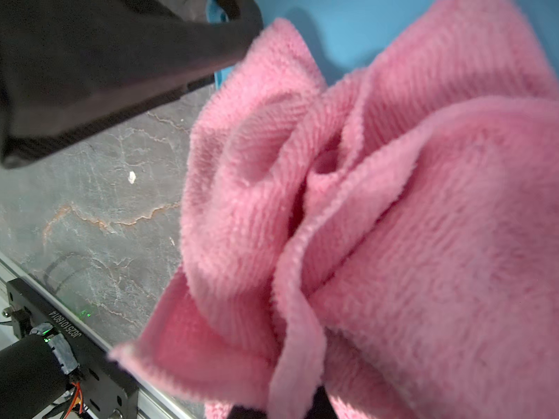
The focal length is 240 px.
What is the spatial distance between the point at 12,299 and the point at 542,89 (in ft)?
1.41

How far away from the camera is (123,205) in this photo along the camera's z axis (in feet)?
0.51

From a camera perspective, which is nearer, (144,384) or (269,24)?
(269,24)

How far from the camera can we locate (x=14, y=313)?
0.836 ft

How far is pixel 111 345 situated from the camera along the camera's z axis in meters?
0.20

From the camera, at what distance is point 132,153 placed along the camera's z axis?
0.468ft

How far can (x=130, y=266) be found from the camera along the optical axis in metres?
0.17

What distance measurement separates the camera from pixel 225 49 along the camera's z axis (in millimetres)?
74

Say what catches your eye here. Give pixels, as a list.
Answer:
- bunched pink cloth [422, 217]

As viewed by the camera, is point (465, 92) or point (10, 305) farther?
point (10, 305)

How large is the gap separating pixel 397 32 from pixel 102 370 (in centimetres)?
29.5

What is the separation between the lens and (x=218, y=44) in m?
0.07

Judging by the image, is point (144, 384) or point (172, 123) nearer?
point (172, 123)

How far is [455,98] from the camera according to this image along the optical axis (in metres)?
0.07

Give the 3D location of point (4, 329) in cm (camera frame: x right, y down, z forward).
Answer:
(-33.4, 13.6, 29.0)

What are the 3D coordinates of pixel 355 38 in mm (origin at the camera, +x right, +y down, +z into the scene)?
(25, -53, 78)

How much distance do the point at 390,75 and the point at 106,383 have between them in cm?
29.2
